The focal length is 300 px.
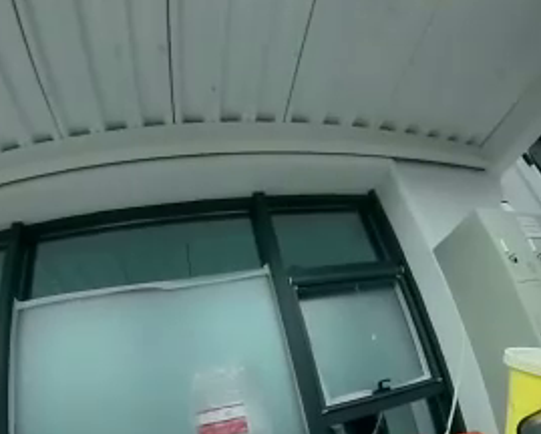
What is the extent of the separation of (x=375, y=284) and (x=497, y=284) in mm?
768

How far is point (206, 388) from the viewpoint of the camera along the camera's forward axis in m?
0.812

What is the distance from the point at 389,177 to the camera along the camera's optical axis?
7.266ft

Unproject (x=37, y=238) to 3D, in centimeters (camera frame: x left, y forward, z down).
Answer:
(154.2, 175.8, 4.1)

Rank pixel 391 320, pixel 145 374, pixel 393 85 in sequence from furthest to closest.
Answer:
pixel 393 85 > pixel 391 320 > pixel 145 374

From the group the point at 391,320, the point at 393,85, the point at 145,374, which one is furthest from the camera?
the point at 393,85

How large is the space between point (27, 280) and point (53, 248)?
280 mm

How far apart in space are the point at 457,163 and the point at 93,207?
2.750 metres

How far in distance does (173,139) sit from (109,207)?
0.598 metres

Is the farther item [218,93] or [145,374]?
[218,93]

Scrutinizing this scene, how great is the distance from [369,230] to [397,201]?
0.318 metres

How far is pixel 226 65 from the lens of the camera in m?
1.710

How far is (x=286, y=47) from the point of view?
1702 mm

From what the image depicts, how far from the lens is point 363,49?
1.773 metres

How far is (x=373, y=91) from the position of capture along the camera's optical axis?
202.8 cm

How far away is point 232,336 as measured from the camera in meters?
1.553

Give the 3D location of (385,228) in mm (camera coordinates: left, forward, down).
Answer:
(-837, 2203, 53)

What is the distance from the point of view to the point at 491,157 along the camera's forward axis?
2.498 metres

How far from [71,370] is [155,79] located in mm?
1635

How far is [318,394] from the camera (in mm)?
1355

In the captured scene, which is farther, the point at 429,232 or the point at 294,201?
the point at 294,201

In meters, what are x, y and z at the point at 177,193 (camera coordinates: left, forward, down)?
(0.590, 1.974, -0.165)

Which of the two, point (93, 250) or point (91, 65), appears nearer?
point (91, 65)
